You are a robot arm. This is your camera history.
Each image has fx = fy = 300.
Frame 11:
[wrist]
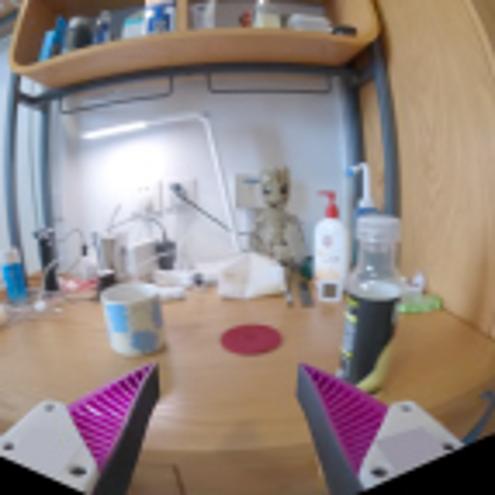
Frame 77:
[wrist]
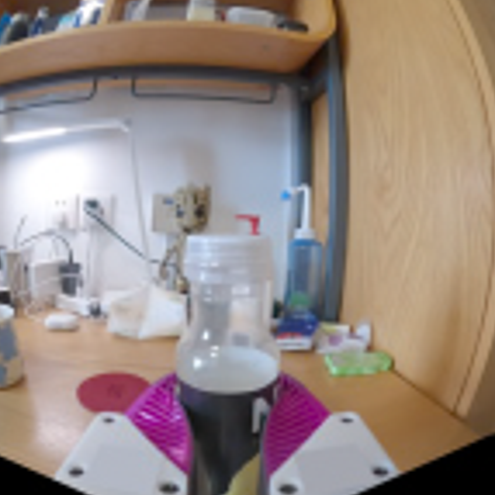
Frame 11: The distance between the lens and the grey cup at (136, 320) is 36.1cm.
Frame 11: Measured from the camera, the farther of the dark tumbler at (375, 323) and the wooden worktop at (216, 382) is the wooden worktop.
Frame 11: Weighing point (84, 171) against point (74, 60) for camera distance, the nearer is point (74, 60).
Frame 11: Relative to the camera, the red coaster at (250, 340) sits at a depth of 43.1cm.
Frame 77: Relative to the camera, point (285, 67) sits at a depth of 55.6cm.
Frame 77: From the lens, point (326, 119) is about 58.5cm away.
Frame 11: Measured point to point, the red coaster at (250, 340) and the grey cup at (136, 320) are 16.9cm apart.
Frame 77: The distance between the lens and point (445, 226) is 29.4cm.
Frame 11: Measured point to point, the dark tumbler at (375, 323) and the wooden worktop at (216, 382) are 19.3cm apart.
